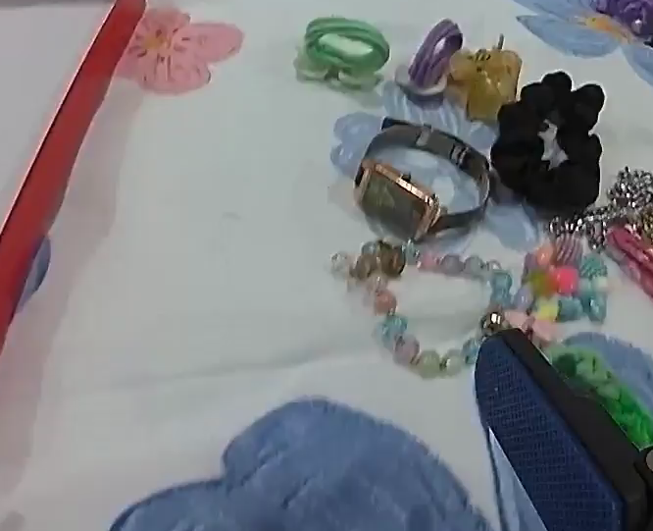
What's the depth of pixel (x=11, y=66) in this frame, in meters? Looking through the camera, pixel (x=11, y=66) is about 0.296 m away.
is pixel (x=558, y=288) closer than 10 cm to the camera No.
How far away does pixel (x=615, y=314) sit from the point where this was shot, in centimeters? The camera sees pixel (x=615, y=314) at a depth of 22.5 cm.
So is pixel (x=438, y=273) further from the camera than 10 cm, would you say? Yes.
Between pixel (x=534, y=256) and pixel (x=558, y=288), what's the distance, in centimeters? The segment joining pixel (x=534, y=256) and pixel (x=558, y=288) has a length of 2.6 cm.
